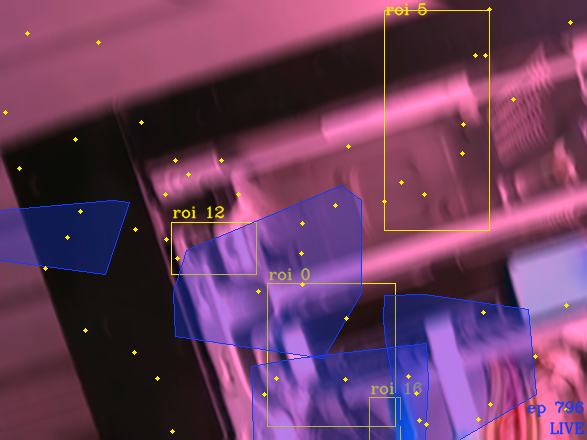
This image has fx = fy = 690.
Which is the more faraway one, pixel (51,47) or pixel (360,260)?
Pixel (51,47), it's more distant.
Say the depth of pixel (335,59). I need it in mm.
It's roughly 196 mm from the lens.
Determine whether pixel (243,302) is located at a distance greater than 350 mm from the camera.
No
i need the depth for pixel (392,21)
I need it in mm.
Estimated at 195 mm.
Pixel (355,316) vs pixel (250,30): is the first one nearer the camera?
Yes
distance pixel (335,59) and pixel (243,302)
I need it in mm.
Estimated: 78 mm.
